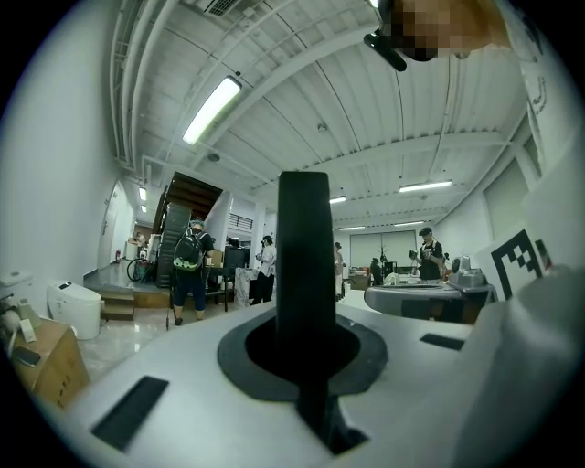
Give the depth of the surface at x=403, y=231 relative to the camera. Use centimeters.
426.4 centimeters
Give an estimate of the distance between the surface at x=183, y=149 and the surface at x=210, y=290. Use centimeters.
265.0 centimeters
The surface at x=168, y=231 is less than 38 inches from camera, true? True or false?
False
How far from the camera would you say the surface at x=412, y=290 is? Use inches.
4.0 inches
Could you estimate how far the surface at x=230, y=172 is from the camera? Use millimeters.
2693 millimeters
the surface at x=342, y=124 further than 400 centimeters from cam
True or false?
False
